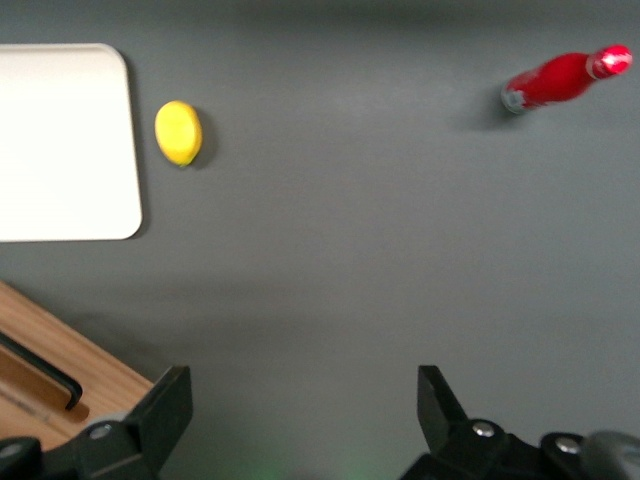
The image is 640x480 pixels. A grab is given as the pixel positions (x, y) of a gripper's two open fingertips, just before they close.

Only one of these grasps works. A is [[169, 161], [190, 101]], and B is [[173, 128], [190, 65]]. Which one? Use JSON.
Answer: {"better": "A", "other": "finger_hits_object"}

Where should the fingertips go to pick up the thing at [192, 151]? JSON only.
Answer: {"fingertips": [[155, 122], [210, 142]]}

